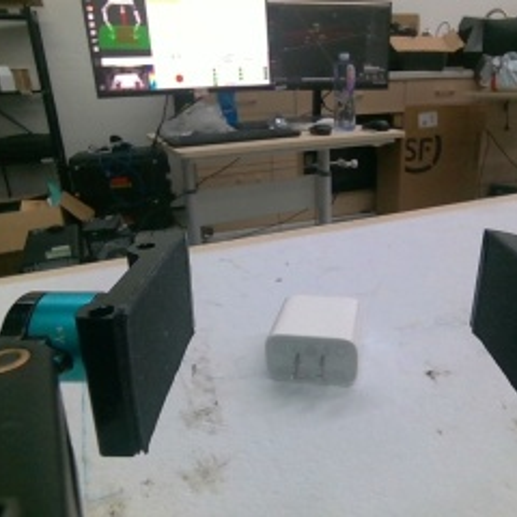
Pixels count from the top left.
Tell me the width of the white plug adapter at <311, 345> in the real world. About 0.05 m.
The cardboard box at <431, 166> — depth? About 2.79 m.
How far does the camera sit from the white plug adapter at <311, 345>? About 0.24 m.
